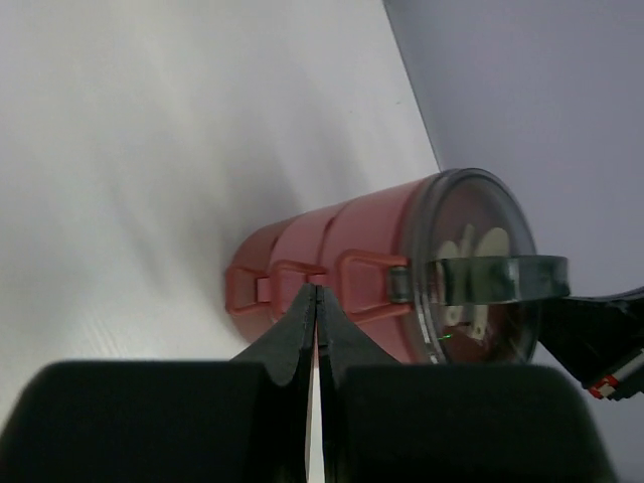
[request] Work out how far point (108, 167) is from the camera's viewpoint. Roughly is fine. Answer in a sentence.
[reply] Point (108, 167) sits about 338 mm away.
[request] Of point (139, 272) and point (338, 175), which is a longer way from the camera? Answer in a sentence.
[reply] It's point (338, 175).
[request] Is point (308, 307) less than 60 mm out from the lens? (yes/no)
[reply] no
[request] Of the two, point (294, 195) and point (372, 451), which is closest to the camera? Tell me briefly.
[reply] Point (372, 451), I think.
